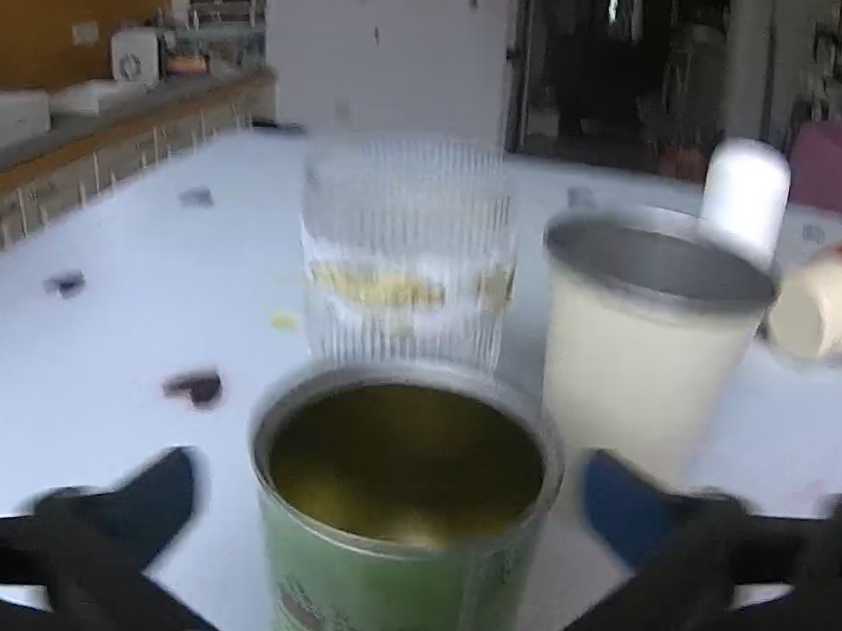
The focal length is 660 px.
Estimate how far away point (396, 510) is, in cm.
17.6
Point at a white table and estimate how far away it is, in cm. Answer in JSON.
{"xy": [37, 365], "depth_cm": 29.9}
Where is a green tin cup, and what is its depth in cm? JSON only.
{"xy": [405, 507], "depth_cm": 17.6}
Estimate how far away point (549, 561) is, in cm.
21.3
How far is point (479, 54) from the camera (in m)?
2.65
